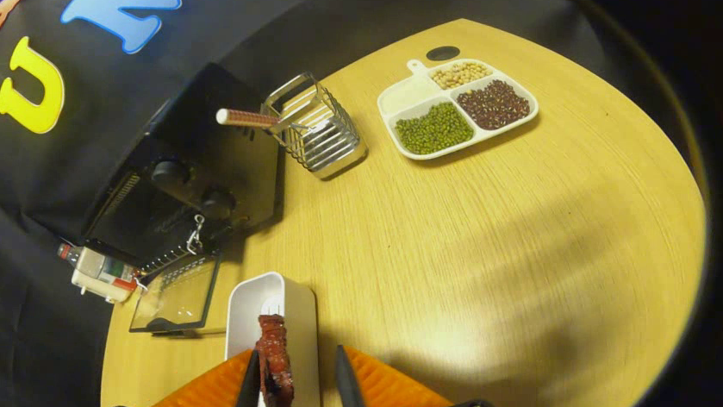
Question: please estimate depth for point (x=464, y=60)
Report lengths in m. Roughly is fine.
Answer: 0.29 m or so.

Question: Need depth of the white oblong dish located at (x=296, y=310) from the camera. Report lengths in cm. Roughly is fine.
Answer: That's 19 cm.

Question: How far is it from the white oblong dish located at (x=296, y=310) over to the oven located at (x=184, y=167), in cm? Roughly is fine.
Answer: About 19 cm, straight-line.

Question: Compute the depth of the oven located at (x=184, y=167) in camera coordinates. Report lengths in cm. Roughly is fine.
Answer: The oven located at (x=184, y=167) sits about 23 cm away.

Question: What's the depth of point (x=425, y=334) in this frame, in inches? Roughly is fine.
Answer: Depth: 7 in.

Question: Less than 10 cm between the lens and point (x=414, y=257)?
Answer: no

